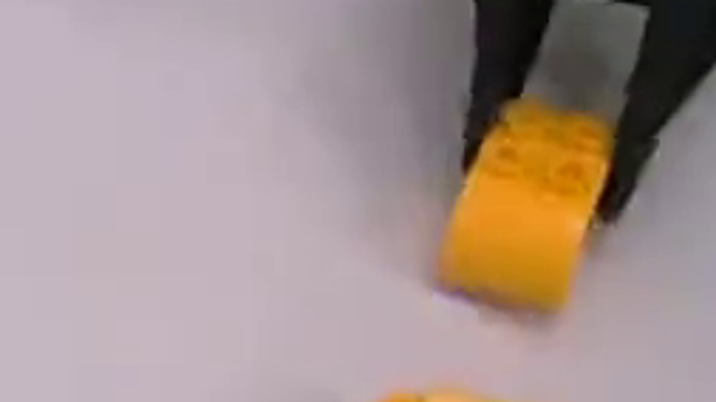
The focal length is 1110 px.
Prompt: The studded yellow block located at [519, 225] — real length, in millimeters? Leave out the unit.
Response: 51

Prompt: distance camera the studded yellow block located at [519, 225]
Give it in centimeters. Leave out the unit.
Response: 27.0

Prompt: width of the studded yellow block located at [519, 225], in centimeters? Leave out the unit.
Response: 3.2

